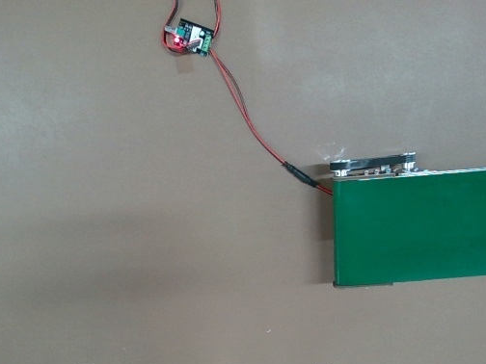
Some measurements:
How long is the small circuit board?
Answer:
close to 4.9 cm
